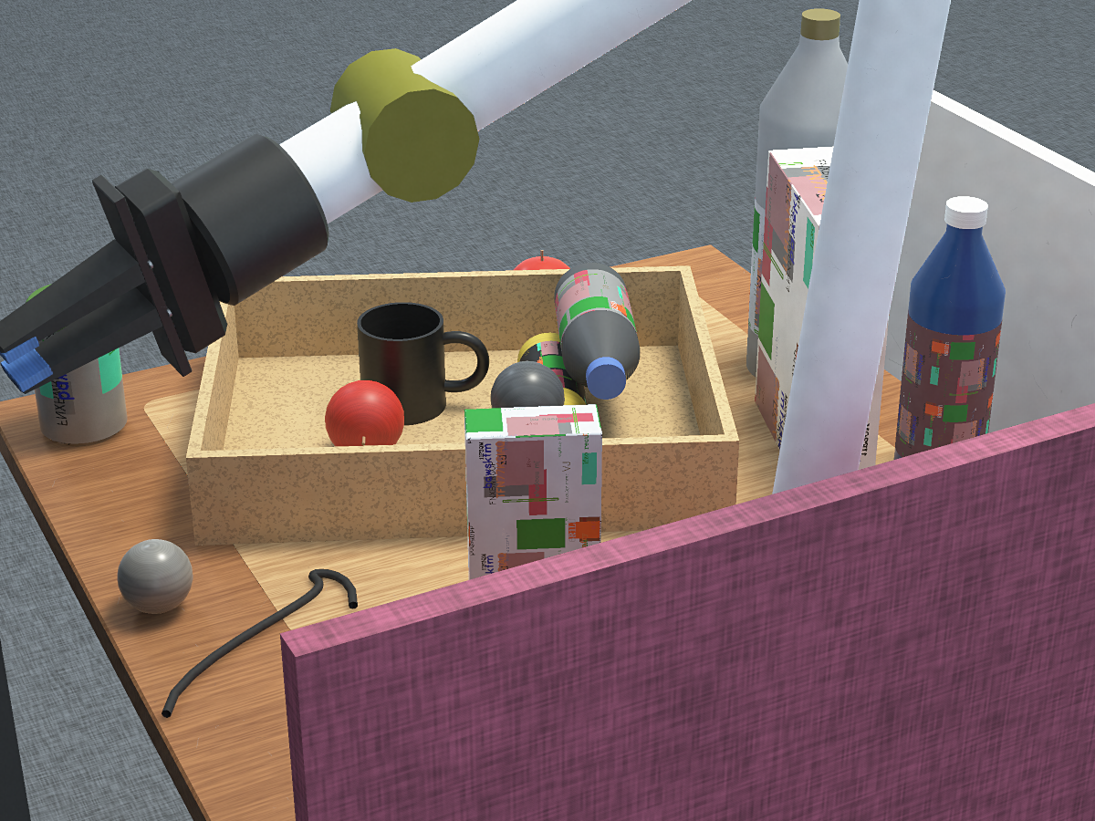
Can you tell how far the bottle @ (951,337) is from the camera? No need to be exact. 1.5 m
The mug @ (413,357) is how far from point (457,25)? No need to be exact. 3.5 m
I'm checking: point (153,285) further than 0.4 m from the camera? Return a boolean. true
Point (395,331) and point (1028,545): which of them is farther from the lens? point (395,331)
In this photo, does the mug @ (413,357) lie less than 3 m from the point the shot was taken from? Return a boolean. true
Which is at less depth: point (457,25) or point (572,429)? point (572,429)
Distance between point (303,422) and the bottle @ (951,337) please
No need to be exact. 0.5 m
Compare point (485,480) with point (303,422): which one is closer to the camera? point (485,480)
